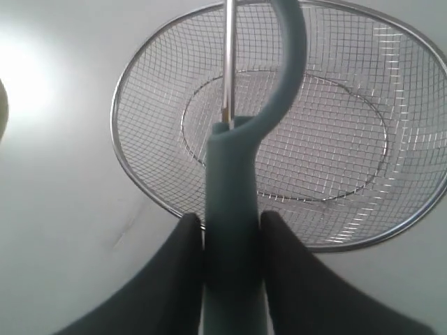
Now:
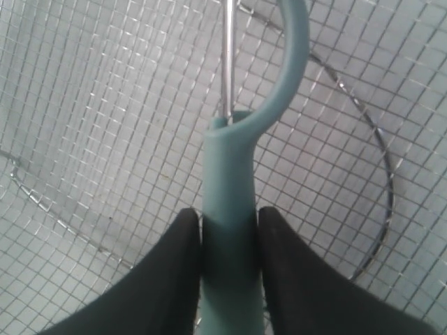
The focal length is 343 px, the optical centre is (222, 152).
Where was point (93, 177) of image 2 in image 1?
hidden
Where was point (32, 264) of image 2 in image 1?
hidden
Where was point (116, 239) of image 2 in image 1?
hidden
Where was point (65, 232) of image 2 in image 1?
hidden
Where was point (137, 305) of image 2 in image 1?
on the gripper
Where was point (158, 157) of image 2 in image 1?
hidden
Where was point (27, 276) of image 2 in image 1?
hidden
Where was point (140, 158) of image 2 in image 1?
hidden
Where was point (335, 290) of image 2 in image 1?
on the gripper
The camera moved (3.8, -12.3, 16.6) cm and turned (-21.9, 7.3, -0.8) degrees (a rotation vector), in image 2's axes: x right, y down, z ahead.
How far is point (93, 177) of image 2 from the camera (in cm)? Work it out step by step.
Same point in image 1: hidden, so can't triangulate
Depth by eye ≈ 32.4 cm
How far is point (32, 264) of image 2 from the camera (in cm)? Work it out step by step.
Same point in image 1: hidden, so can't triangulate
Depth by eye ≈ 33.9 cm
